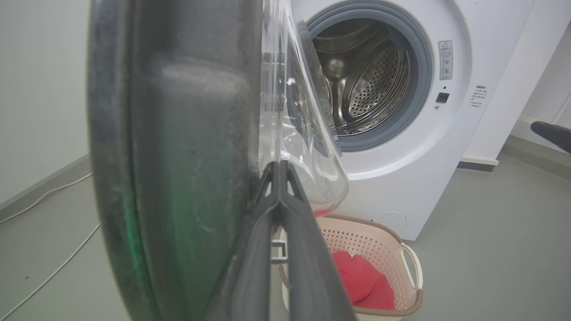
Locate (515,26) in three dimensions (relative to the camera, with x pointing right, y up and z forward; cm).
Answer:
(45.8, 25.2, 40.0)

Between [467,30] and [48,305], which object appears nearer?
[467,30]

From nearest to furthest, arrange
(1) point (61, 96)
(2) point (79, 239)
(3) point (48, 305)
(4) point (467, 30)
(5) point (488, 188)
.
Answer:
(4) point (467, 30), (3) point (48, 305), (2) point (79, 239), (1) point (61, 96), (5) point (488, 188)

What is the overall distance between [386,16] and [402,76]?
15.8cm

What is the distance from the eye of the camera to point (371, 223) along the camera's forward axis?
23.33 inches

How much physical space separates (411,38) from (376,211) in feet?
1.543

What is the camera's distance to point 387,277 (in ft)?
1.824

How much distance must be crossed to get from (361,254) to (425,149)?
1.134 ft

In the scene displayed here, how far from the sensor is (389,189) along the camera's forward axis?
2.023 feet

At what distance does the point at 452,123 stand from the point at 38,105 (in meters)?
1.257

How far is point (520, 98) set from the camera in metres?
0.997

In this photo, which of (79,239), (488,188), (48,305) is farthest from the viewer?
(488,188)

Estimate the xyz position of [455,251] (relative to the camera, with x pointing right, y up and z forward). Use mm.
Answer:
(577, -328, 713)

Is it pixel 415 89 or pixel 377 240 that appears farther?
pixel 377 240

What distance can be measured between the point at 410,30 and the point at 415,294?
1.776 ft

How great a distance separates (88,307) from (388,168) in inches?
32.54

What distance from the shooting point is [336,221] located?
0.615m

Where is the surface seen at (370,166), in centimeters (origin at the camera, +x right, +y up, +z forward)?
(23.8, -3.4, 60.7)

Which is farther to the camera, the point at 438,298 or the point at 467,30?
the point at 438,298

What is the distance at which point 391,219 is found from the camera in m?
0.671

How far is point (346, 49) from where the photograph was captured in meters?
0.813

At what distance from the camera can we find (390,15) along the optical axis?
17.15 inches

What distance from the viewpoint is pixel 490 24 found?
406mm
